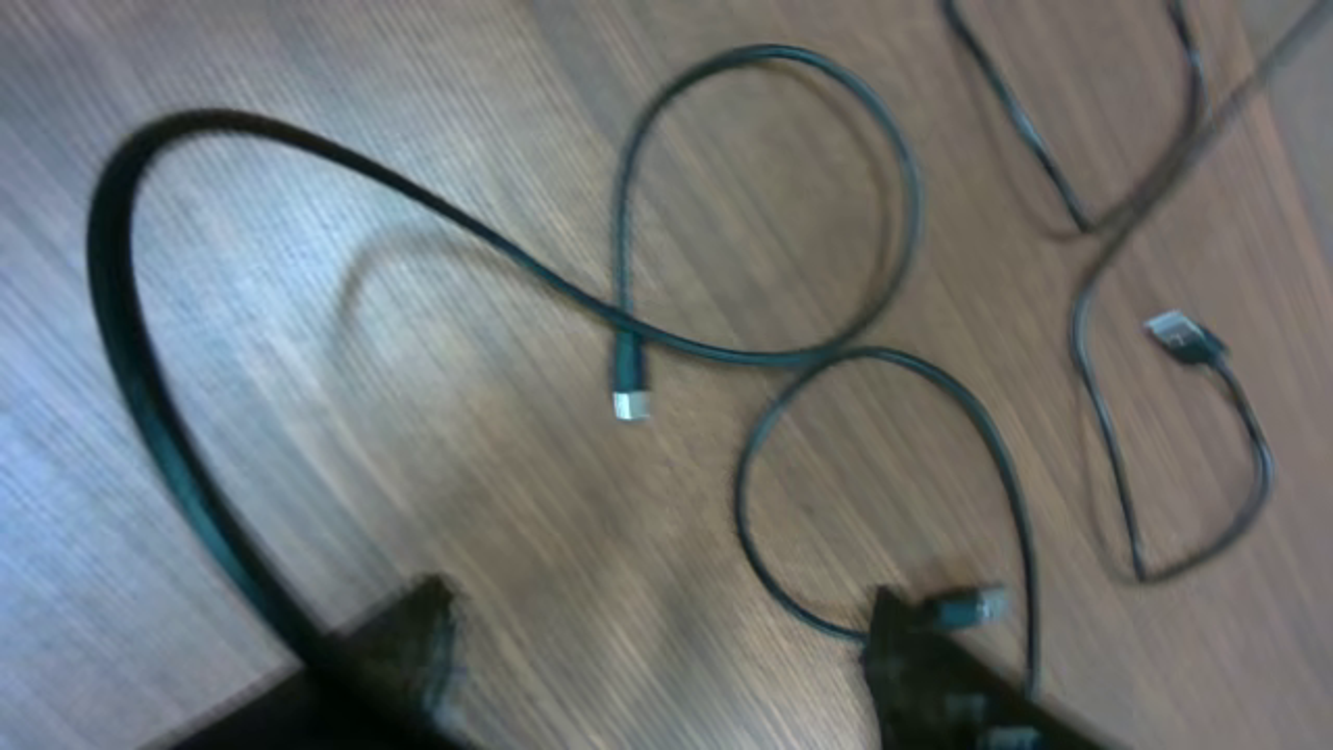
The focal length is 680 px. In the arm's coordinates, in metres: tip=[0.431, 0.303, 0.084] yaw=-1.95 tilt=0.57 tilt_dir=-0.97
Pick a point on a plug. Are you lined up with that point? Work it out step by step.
Plug: at (1188, 340)
Spot straight below the gripper: (545, 501)
Offset right in the image ~ 0.254 m
Offset up in the image ~ 0.053 m
Image right, in the arm's axes = (cos(yaw), sin(yaw)) = (cos(-1.95), sin(-1.95)) = (-0.370, -0.929)
Image up, in the arm's axes = (-sin(yaw), cos(yaw)) = (0.929, -0.370)
Move = offset right * image right + offset up * image up = 0.254 * (-0.370, -0.929) + 0.053 * (0.929, -0.370) = (-0.045, -0.256) m
Target = tip + move = (0.431, 0.303) + (-0.045, -0.256) = (0.386, 0.047) m
Distance to move = sqrt((-0.045)**2 + (-0.256)**2) = 0.260 m
Lined up (within 0.02 m)? 0.260 >= 0.02, so no
